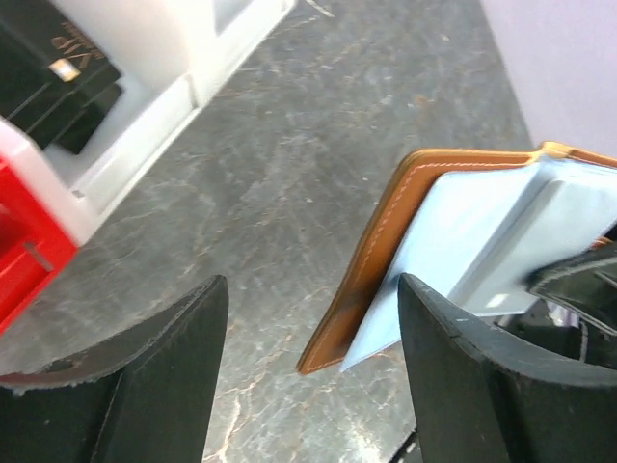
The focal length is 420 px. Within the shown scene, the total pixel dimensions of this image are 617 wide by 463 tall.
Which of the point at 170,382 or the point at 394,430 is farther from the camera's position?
the point at 394,430

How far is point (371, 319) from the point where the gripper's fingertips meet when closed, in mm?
25

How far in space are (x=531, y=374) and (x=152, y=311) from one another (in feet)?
0.740

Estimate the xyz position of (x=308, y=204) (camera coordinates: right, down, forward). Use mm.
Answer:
(0, -22, 335)

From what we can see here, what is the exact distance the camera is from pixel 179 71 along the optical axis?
0.239m

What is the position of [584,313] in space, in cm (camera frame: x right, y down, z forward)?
(14.8, 4.4, 21.8)

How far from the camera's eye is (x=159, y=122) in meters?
0.228

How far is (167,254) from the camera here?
0.848 ft

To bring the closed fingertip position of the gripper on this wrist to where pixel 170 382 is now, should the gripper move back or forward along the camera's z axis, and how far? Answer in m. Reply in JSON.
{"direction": "back", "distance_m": 0.058}

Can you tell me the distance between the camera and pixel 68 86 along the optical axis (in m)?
0.231

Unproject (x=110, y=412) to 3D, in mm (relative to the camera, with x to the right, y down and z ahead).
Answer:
(-31, 28, 65)

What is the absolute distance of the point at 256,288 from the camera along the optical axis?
0.293 metres

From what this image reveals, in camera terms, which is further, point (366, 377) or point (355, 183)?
point (355, 183)

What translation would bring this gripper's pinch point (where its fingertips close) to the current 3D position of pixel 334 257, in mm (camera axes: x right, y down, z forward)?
(20, 2, 193)

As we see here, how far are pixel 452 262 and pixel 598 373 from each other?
3.71 inches

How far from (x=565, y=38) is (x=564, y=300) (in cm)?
53.6

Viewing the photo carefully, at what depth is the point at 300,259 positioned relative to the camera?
0.320m

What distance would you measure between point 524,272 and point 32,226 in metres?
0.217

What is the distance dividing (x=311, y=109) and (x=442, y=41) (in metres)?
0.265

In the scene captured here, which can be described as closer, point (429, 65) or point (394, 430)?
point (394, 430)

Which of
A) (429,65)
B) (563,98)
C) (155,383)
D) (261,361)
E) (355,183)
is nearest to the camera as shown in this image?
(155,383)

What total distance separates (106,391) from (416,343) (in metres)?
0.084

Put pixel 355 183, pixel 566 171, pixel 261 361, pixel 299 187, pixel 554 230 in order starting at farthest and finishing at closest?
1. pixel 355 183
2. pixel 299 187
3. pixel 261 361
4. pixel 554 230
5. pixel 566 171

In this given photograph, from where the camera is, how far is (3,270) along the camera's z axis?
17.0cm

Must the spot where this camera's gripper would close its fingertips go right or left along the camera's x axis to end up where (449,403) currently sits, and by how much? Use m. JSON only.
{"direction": "right", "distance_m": 0.030}

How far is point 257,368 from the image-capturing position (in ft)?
0.929

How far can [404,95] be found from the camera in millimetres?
444
